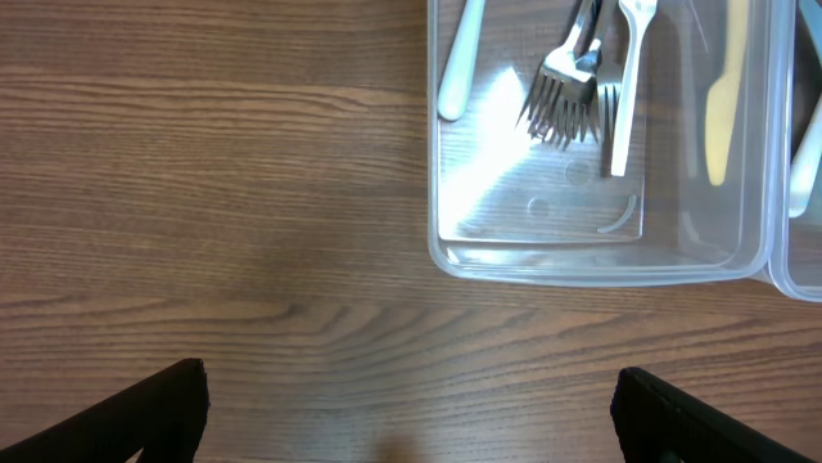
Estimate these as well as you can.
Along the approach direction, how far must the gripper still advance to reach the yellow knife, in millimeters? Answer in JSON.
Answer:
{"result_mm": 259}
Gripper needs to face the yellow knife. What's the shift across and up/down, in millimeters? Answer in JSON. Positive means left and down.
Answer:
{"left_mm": -237, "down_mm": -29}
